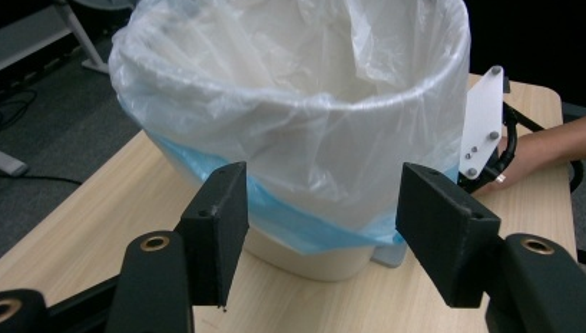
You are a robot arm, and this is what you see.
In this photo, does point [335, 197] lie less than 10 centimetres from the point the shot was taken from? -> No
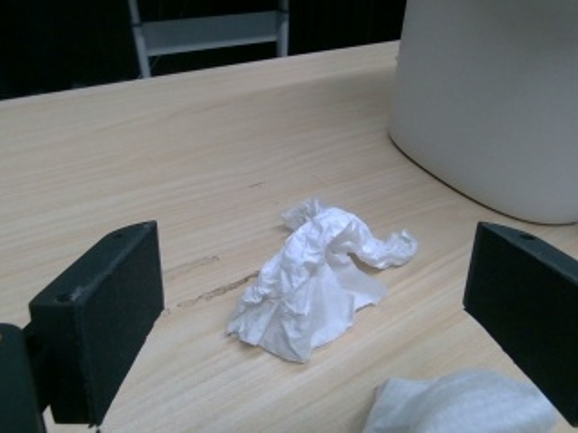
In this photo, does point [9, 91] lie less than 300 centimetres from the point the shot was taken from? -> Yes
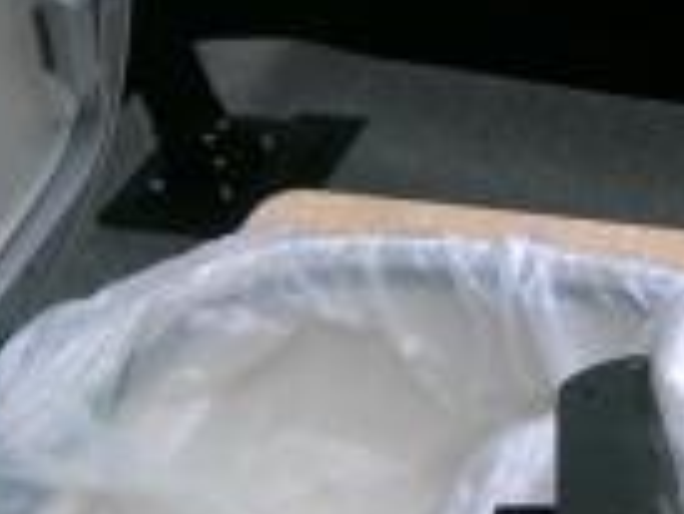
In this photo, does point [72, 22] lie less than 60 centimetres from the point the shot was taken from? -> Yes
